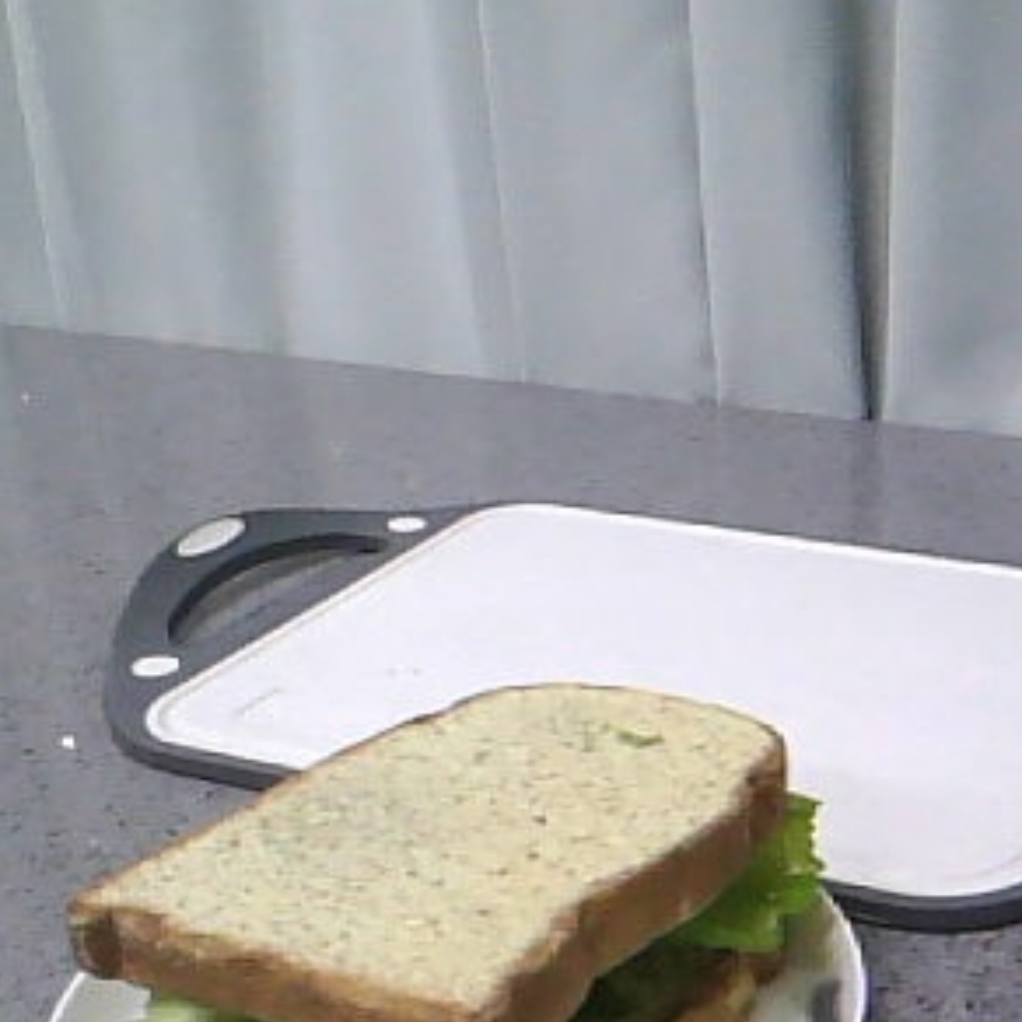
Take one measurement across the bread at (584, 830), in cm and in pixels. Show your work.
True size ≈ 13.7 cm
Opposite edges: (247, 1014), (773, 728)
Size in the image = √((773 - 247)² + (1014 - 728)²) = 599 px
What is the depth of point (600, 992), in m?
0.38
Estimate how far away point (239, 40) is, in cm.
92.1
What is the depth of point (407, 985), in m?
0.32
